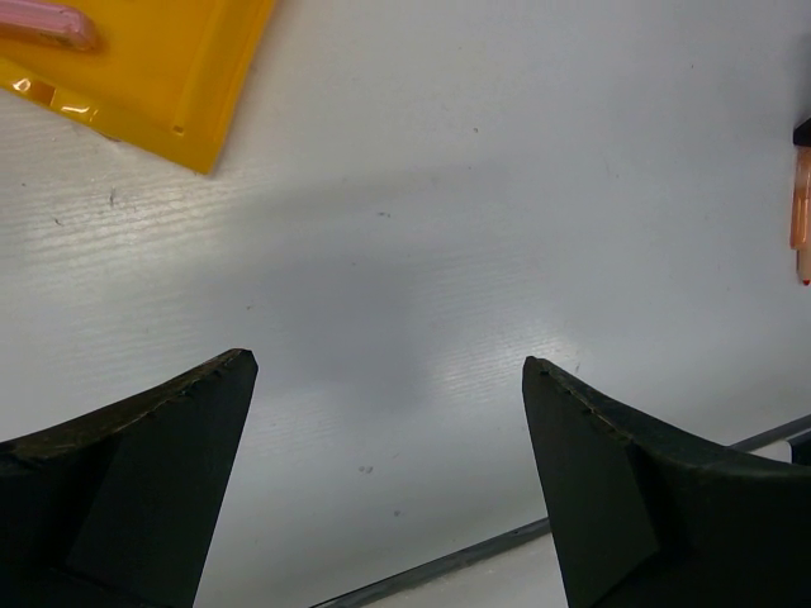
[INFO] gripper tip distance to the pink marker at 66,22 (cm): 21.0
